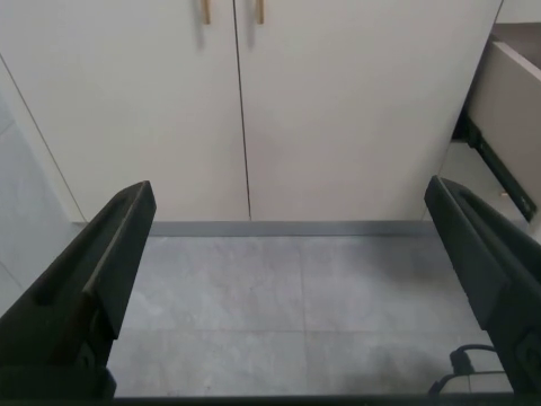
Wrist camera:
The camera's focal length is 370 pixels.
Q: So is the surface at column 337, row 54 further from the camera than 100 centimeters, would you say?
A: no
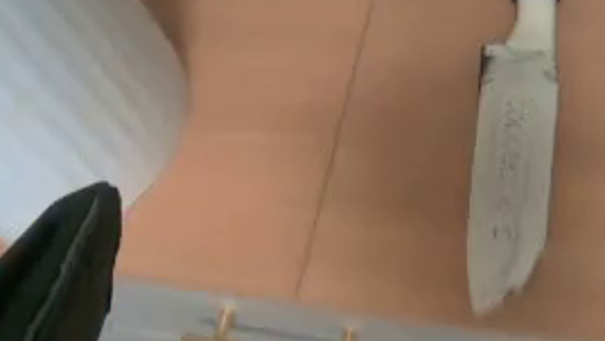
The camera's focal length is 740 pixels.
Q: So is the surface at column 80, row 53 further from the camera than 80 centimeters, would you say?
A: no
